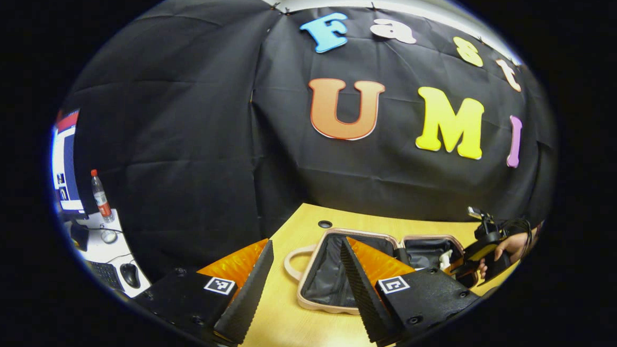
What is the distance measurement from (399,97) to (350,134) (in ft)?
0.89

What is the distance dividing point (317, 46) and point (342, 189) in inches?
29.69

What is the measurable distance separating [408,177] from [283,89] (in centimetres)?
65.3

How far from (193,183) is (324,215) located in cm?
51.8

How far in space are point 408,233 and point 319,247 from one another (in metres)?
0.35

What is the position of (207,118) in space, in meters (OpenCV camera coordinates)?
(-0.385, -0.233, 0.525)

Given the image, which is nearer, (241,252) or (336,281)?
(241,252)

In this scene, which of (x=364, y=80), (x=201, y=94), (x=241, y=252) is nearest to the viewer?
(x=241, y=252)

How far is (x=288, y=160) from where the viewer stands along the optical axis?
691 millimetres

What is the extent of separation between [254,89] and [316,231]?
0.69 meters

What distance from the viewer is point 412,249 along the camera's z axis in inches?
14.82

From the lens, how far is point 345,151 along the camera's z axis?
0.62 metres

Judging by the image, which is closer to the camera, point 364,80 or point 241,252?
point 241,252

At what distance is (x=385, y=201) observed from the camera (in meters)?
0.61

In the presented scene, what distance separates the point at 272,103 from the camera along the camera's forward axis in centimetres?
63.4

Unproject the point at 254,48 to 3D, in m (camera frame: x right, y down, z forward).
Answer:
(-0.261, -0.673, 0.555)

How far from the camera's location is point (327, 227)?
52.2cm

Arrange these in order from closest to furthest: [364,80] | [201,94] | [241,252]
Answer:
[241,252]
[201,94]
[364,80]

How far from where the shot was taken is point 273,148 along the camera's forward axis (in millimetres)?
692

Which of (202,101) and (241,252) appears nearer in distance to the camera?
(241,252)

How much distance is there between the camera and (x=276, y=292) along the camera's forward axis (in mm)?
247

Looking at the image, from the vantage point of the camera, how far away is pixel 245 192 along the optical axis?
673 millimetres

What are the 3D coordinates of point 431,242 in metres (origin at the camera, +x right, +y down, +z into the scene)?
(0.367, 0.240, 0.363)
